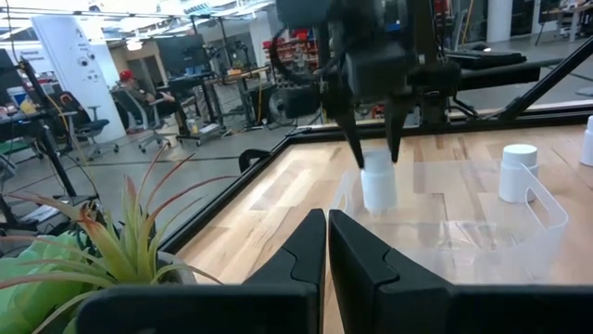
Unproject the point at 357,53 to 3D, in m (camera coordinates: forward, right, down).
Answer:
(0.268, 0.052, -0.104)

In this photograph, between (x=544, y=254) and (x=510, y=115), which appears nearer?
(x=544, y=254)

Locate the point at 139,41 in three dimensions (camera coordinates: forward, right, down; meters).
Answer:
(3.964, -2.128, -1.715)

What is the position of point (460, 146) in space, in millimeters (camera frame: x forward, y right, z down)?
(590, 319, -47)

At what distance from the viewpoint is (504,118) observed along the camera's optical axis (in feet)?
2.102

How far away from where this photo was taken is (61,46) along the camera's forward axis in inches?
134.38

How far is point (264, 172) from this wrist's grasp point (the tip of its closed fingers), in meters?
0.546

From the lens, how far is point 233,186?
0.580 m

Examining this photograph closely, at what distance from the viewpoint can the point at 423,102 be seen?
2.300 ft

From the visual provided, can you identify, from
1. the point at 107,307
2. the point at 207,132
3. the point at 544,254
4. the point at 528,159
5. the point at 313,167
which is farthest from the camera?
the point at 207,132

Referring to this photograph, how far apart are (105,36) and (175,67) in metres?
1.196

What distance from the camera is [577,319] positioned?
1.42 inches

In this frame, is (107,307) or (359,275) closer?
(107,307)

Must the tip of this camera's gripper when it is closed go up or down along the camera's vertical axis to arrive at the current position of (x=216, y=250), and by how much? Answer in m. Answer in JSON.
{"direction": "down", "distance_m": 0.095}

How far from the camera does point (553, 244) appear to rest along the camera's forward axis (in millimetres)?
255

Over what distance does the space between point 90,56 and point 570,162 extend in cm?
448.1

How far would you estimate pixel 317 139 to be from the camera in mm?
758

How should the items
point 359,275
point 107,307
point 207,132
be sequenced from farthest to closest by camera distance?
point 207,132 > point 359,275 > point 107,307

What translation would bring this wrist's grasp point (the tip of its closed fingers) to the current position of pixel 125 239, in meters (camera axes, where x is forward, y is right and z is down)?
(0.042, -0.098, 0.016)

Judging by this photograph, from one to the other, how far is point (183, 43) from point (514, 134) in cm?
380.4

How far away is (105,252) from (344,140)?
25.84 inches

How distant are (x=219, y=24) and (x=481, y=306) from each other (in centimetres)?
447.0

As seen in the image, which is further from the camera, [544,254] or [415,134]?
[415,134]

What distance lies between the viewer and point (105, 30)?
3.901m

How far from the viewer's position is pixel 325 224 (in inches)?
3.63

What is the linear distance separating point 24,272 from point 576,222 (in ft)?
1.654

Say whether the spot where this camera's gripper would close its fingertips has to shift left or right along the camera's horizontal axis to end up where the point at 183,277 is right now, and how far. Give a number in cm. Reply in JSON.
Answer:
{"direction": "left", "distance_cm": 7.6}
